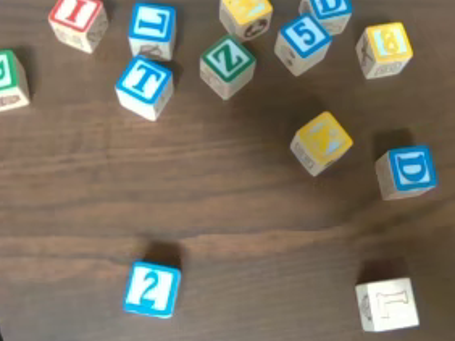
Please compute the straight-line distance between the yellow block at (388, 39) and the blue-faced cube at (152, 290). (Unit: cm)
approx 24.7 cm

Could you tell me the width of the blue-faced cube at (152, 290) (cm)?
Around 3.1 cm across.

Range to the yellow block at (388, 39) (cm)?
It's 39.6 cm away.

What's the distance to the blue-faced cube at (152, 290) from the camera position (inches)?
12.8 in, roughly.

